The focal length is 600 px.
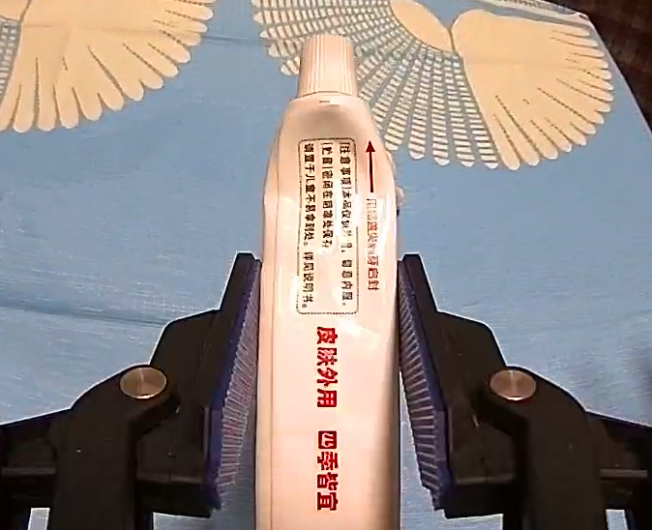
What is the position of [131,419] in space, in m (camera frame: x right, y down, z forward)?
(-0.026, 0.022, 0.077)

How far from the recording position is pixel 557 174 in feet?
1.093

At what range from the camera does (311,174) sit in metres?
0.124

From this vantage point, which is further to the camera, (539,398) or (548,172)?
(548,172)

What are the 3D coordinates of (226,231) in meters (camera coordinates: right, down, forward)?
(-0.047, -0.015, 0.283)

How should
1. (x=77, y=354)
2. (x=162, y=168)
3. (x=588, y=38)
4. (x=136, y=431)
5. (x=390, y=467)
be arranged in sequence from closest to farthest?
(x=136, y=431)
(x=390, y=467)
(x=77, y=354)
(x=162, y=168)
(x=588, y=38)

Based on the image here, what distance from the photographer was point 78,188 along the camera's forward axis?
0.921ft

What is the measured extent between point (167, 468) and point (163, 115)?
27.7cm

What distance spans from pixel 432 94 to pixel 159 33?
179 mm

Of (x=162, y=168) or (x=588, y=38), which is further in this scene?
(x=588, y=38)

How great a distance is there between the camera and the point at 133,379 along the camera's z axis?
84 millimetres

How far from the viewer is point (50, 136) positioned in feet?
0.967

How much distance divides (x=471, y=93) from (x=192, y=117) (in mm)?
178

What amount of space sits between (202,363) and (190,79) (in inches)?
11.05

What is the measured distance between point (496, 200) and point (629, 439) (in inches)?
10.00

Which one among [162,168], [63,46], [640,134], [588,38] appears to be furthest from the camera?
[588,38]

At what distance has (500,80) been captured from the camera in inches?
14.71

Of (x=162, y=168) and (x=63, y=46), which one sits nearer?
(x=162, y=168)

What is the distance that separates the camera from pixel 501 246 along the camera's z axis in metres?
0.301

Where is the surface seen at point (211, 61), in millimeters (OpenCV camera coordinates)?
(-71, -123, 344)

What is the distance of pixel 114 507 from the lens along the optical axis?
0.063 metres

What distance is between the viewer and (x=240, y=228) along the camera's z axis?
0.939 feet

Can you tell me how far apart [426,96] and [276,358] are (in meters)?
0.280
